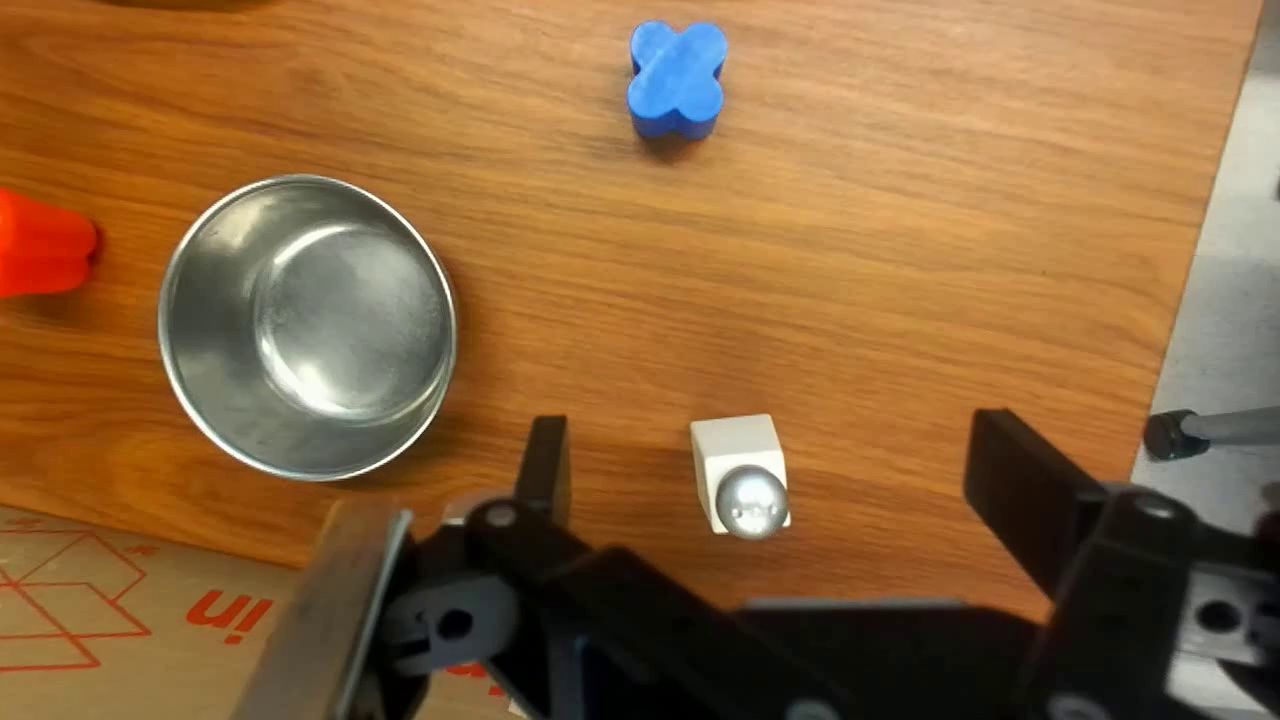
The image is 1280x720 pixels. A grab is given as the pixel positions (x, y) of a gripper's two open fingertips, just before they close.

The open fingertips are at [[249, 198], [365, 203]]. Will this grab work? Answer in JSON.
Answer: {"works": false, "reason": "finger_hits_object"}

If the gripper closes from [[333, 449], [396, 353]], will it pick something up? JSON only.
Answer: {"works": false, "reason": "too_narrow"}

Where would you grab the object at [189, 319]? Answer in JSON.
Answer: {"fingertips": [[273, 485], [336, 392]]}

